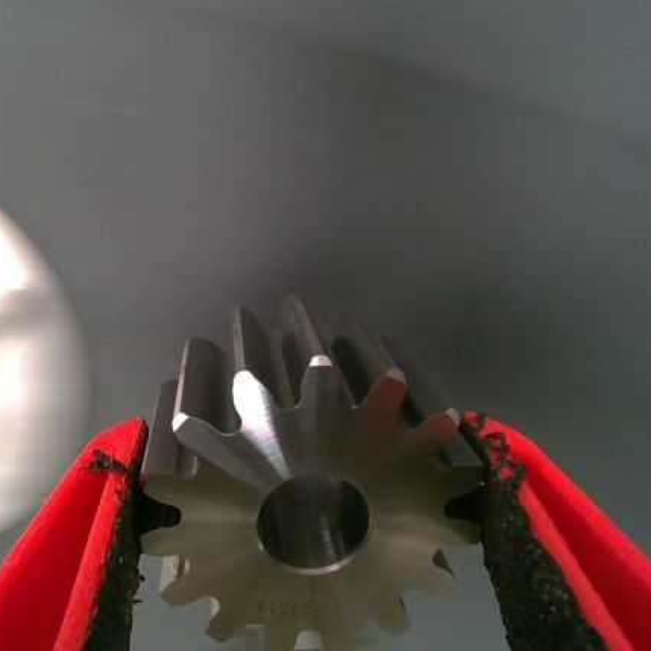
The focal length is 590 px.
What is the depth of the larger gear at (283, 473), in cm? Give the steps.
Physical size ≈ 4.6 cm
Opposite edges: (143, 471), (480, 478)
Apparent size = √((480 − 143)² + (478 − 471)²) = 337 px
Depth = focal length × physical size / apparent size = 590 × 4.6 / 337 = 8.1 cm
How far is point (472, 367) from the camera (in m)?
0.177
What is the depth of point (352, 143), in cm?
15.6
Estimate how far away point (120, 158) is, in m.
0.148
